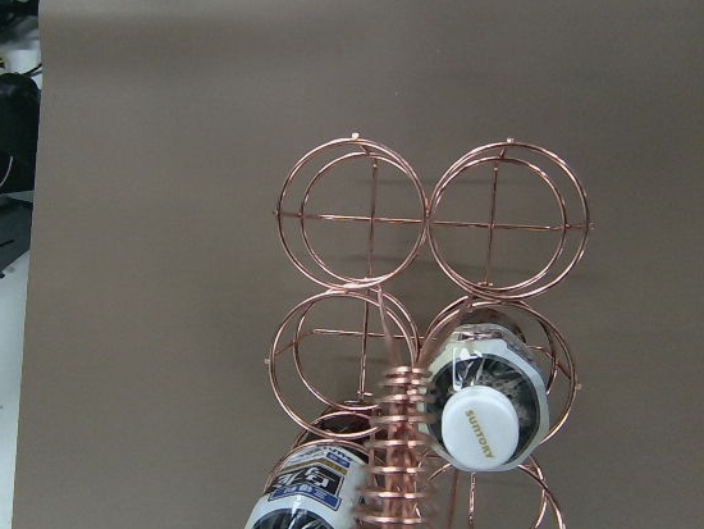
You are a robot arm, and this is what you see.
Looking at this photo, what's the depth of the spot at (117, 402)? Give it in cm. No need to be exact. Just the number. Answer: 50
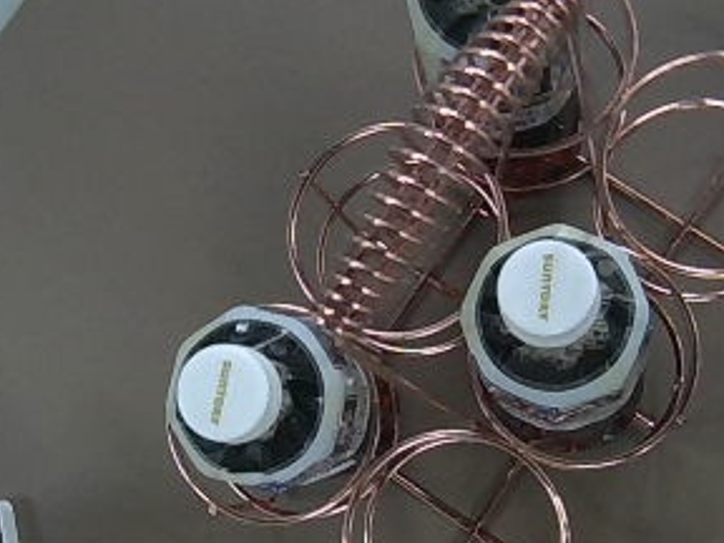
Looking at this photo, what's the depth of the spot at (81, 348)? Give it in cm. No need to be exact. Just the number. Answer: 59
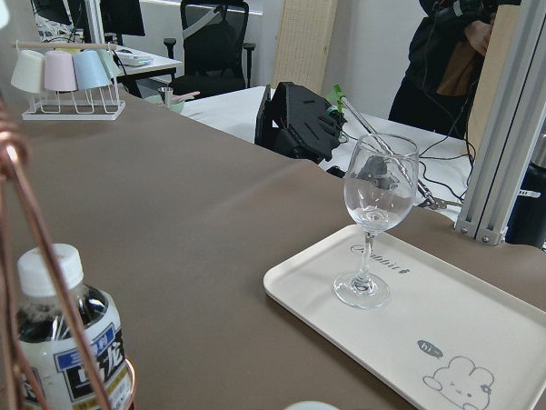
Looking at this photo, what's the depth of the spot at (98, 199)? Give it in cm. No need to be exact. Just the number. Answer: 71
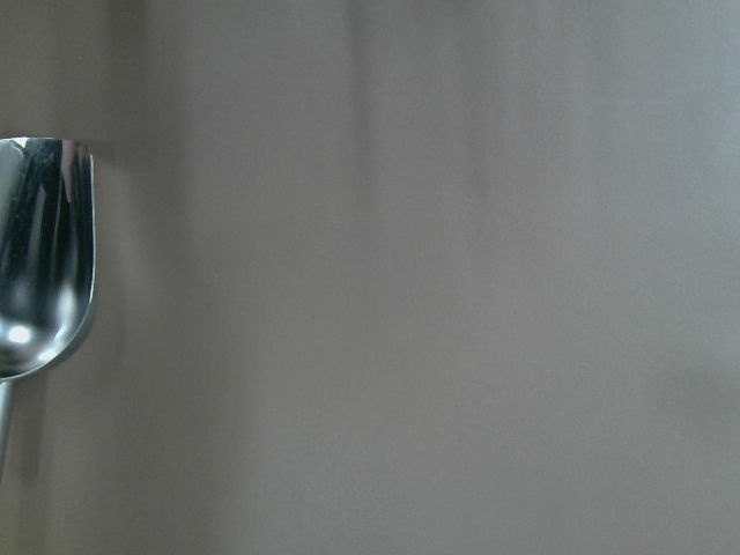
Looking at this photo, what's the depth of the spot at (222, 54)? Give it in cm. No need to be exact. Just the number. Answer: 34
